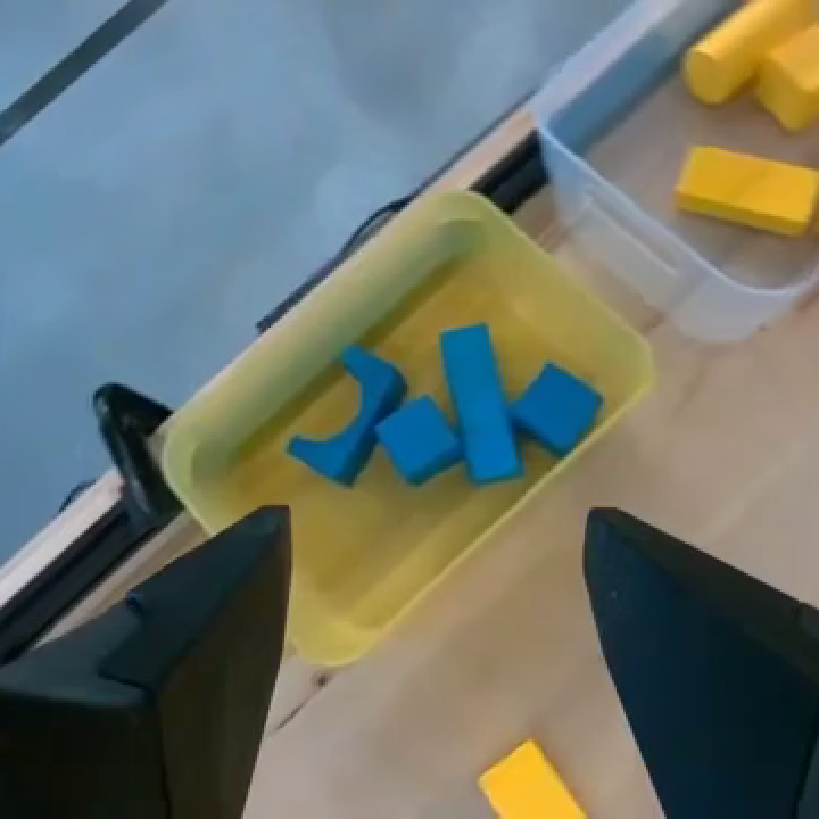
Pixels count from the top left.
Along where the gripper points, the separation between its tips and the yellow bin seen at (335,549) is 22.0 cm.
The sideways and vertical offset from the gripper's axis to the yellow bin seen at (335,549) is 3.5 cm left and 12.9 cm down.
